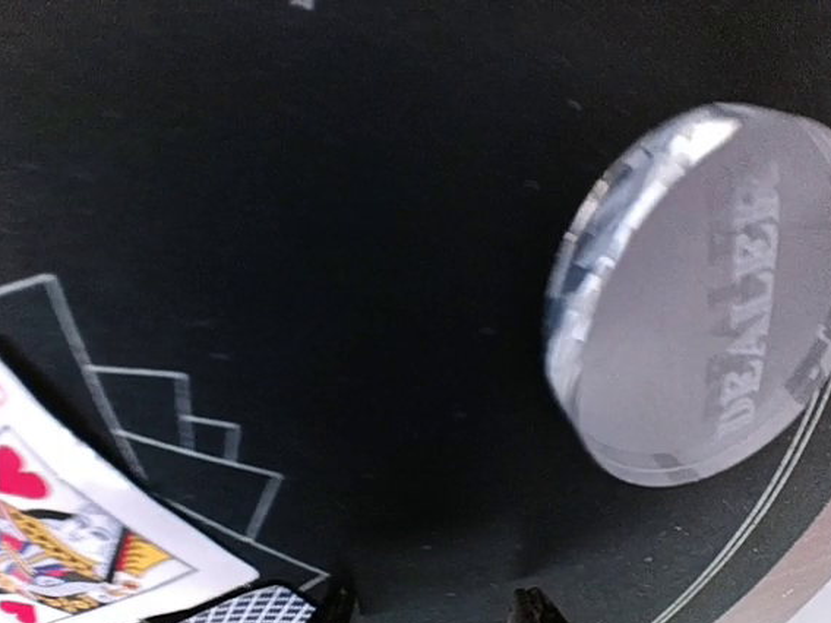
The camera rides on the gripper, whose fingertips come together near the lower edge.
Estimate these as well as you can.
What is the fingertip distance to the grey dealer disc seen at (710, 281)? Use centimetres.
The grey dealer disc seen at (710, 281) is 8.0 cm away.
